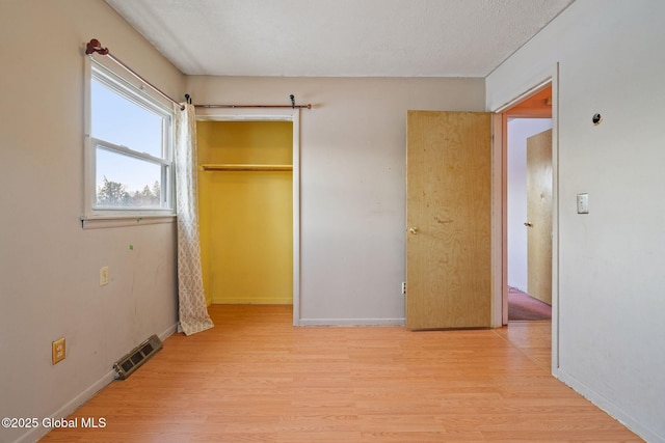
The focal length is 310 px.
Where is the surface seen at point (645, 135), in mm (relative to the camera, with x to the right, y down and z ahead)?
(1471, -405, 1442)

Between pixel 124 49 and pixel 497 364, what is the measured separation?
331cm

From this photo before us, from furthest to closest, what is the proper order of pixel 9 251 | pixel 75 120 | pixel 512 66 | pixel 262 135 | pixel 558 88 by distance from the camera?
1. pixel 262 135
2. pixel 512 66
3. pixel 558 88
4. pixel 75 120
5. pixel 9 251

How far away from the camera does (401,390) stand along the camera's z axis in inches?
72.0

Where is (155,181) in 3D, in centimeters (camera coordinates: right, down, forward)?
(-146, -33, 254)

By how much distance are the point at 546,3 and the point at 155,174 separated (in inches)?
118

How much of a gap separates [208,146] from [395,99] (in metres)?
2.09

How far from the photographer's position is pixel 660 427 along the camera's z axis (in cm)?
138

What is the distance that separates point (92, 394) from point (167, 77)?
92.3 inches

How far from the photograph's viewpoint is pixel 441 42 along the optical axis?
89.7 inches

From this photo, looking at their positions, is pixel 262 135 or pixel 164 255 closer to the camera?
pixel 164 255

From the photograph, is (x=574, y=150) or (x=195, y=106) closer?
(x=574, y=150)

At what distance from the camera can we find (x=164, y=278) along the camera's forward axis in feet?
8.41

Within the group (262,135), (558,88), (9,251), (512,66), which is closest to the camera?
(9,251)

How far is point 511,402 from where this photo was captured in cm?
173

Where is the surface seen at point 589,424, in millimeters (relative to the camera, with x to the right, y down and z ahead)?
(1294, 1025, 1546)

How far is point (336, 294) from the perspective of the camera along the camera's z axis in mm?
2891

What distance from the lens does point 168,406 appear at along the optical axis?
1.69 meters

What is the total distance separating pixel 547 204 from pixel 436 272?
5.88 ft

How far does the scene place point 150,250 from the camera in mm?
2344

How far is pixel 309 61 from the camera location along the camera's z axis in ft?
8.43

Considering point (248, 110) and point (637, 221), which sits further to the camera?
point (248, 110)

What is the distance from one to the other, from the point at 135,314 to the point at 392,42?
2711mm
